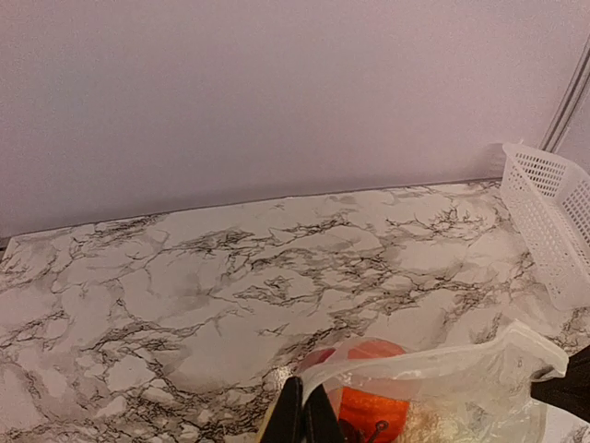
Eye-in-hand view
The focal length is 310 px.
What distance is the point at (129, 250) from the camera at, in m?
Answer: 0.390 meters
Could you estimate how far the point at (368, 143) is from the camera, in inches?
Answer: 18.6 inches
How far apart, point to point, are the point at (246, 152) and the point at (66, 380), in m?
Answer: 0.383 meters
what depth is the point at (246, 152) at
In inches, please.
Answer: 17.1 inches
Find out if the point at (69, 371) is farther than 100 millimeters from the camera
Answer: Yes
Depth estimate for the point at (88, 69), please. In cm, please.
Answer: 28.3 centimeters
